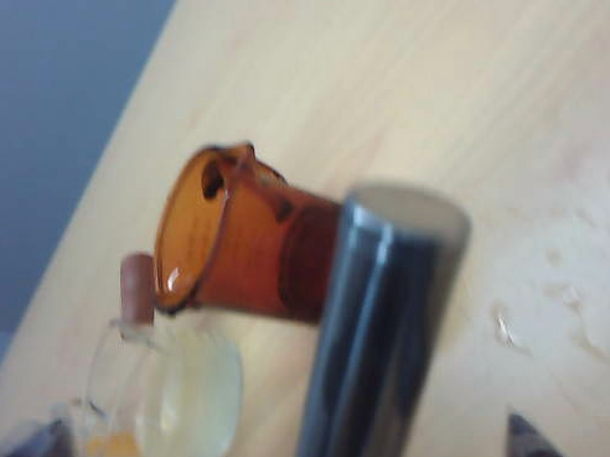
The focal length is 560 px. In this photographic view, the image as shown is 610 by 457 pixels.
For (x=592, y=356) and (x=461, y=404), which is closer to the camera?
(x=592, y=356)

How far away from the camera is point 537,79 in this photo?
0.543 ft

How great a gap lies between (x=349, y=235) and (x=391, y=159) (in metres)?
0.14

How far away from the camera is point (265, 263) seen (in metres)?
0.19

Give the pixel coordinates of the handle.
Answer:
[372,344]

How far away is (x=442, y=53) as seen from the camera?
20.6cm

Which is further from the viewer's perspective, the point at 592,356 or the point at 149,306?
the point at 149,306

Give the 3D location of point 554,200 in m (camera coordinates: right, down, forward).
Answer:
(0.069, -0.008, 0.151)

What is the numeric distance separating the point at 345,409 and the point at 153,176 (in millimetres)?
419

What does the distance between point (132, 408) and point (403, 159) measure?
170 millimetres

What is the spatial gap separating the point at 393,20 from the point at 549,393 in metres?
0.17

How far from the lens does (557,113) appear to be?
15.7cm

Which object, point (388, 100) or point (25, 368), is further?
point (25, 368)

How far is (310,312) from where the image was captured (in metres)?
0.21

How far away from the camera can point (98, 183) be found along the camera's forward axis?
0.65 metres

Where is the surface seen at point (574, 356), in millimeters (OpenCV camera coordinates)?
(66, 31, 136)

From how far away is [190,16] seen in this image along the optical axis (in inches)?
19.88

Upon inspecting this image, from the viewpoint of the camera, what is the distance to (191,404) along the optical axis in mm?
253
